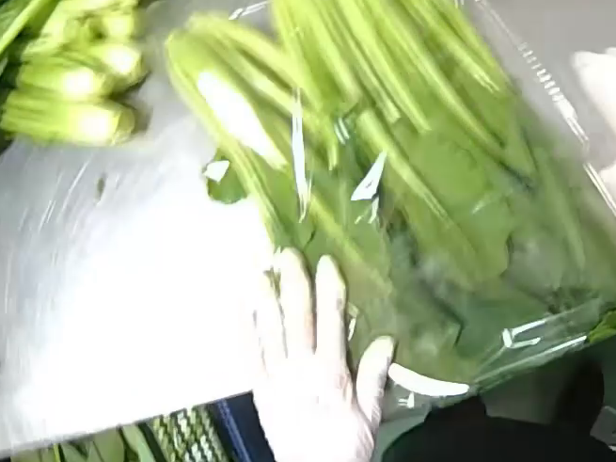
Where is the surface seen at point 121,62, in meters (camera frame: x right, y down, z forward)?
(-0.150, -0.129, 0.421)

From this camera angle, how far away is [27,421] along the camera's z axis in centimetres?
46.4

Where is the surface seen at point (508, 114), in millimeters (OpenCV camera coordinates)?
(120, -73, 336)

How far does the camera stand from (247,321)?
15.82 inches

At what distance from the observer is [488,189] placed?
12.94 inches

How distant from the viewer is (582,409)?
3.485ft

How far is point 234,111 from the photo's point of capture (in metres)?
0.379

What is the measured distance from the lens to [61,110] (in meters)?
0.426

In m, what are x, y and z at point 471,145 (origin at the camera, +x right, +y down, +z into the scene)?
(0.096, -0.053, 0.335)

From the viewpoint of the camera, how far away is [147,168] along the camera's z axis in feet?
1.433

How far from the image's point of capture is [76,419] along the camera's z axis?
0.449 metres

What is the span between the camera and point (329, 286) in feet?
1.237
